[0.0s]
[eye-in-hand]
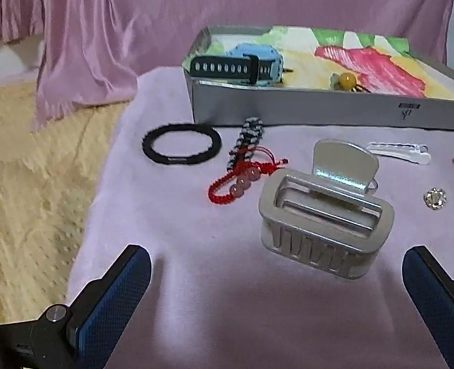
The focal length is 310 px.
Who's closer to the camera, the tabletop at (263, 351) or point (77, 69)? The tabletop at (263, 351) sits closer.
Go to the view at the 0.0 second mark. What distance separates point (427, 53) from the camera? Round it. About 101 centimeters from the camera.
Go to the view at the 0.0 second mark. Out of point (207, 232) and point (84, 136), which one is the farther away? Point (84, 136), it's more distant.
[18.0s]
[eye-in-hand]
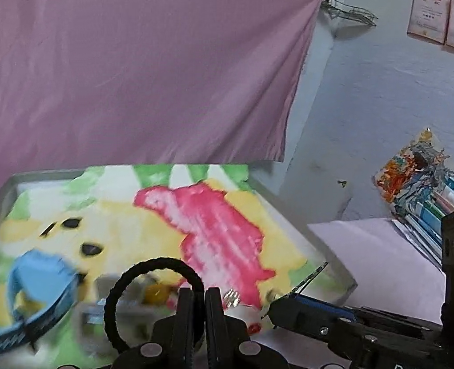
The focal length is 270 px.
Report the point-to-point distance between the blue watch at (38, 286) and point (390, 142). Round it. Around 128 centimeters, point to point.
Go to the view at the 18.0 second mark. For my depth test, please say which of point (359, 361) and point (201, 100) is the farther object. point (201, 100)
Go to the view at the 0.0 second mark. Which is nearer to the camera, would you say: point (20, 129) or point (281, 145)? Point (281, 145) sits closer.
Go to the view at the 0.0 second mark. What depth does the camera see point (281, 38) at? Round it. Close to 41 centimeters.
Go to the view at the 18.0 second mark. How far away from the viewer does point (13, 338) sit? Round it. About 10 centimeters from the camera.
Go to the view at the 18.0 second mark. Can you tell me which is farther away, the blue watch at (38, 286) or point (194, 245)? Point (194, 245).
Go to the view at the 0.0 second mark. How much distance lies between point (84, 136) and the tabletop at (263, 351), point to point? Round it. Best guess: 70 centimeters.
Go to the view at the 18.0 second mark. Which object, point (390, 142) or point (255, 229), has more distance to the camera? Point (390, 142) lies farther out.
